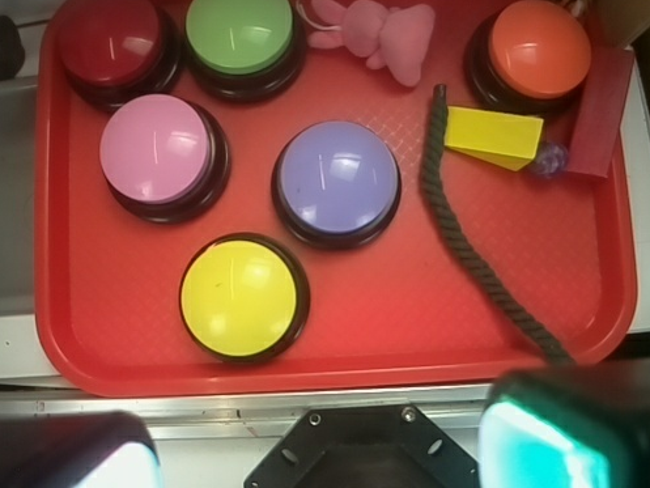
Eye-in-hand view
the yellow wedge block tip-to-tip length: 6.3 cm
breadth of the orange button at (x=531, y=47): 7.0 cm
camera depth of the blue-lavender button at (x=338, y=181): 27.0 cm
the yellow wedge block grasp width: 3.5 cm
